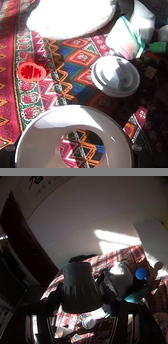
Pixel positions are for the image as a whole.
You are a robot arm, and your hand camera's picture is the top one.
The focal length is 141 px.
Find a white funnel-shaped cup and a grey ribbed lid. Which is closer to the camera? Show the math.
White funnel-shaped cup: at (73, 152), depth: about 12.9 cm
Grey ribbed lid: at (115, 77), depth: about 16.3 cm
Comparison: 12.9 < 16.3
Closer to the camera: white funnel-shaped cup
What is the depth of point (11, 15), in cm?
27.5
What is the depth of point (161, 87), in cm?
18.1
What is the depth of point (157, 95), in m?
0.17
